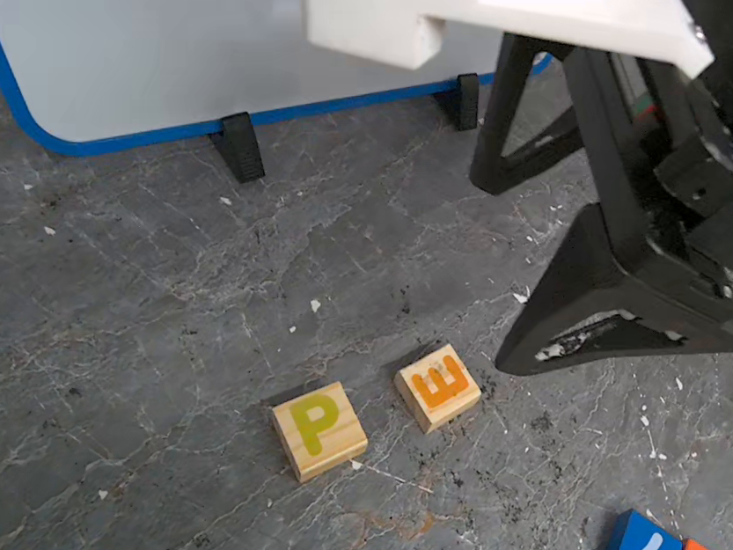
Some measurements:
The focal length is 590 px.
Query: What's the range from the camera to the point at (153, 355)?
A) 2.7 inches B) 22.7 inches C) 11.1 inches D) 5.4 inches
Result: C)
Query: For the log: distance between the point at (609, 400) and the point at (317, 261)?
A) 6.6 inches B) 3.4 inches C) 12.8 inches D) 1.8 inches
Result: A)
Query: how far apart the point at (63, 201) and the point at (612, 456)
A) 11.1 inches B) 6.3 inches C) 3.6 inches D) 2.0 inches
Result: A)
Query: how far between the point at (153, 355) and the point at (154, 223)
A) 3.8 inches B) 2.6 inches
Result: B)
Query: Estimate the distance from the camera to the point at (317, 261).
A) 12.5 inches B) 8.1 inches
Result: A)
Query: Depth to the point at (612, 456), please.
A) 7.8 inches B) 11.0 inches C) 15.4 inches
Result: B)
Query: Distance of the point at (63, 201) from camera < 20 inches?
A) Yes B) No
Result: A)
